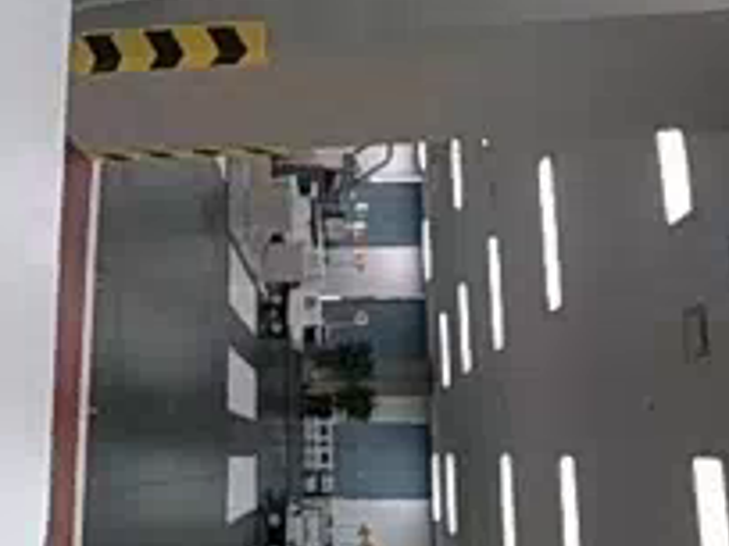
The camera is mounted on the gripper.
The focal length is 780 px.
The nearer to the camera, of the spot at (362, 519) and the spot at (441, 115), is the spot at (441, 115).
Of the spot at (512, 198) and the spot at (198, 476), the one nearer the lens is the spot at (198, 476).
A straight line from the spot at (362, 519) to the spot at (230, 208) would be 6.59 metres long.
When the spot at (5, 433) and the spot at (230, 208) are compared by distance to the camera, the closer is the spot at (5, 433).
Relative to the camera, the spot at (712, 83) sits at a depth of 2.66 metres.
